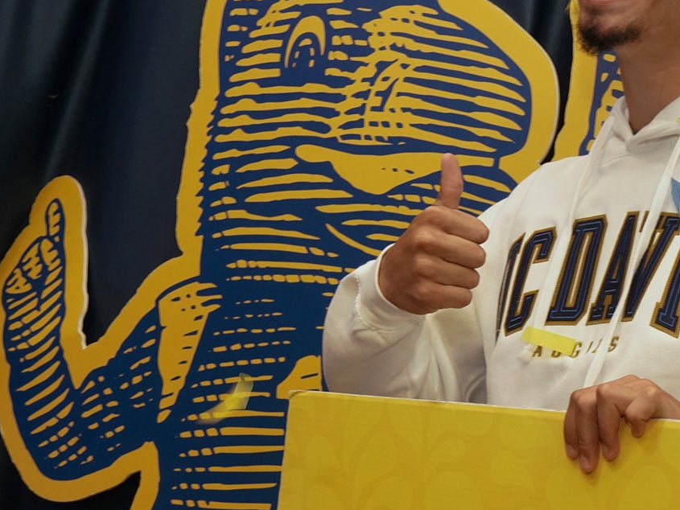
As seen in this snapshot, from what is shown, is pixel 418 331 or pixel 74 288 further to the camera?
pixel 74 288

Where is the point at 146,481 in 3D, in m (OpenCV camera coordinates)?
(-0.27, 0.31, 1.94)

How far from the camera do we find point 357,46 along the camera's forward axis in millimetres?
1964

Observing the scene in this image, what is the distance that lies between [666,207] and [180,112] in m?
0.89

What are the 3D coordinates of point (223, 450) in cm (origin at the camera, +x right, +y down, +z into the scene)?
(-16, 27, 191)

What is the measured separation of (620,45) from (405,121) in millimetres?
428

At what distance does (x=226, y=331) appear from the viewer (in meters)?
1.94

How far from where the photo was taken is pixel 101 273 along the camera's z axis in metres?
2.06

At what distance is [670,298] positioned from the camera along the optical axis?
1336 millimetres

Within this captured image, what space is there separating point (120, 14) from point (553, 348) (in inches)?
42.4

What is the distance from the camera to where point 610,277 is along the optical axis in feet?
4.62

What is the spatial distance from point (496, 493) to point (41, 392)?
1.02 meters

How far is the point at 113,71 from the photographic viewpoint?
2.15 meters

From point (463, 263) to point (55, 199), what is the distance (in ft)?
3.01

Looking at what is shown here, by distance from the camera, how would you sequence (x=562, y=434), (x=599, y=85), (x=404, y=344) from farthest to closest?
1. (x=599, y=85)
2. (x=404, y=344)
3. (x=562, y=434)

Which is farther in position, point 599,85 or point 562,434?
point 599,85

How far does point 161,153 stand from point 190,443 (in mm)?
438

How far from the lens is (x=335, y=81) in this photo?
6.46ft

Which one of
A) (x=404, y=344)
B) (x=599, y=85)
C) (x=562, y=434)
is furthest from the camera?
(x=599, y=85)

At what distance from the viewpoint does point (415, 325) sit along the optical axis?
4.83 feet

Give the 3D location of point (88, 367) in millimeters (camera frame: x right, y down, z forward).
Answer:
(-355, 159, 2006)

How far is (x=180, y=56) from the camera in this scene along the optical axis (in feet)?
6.87
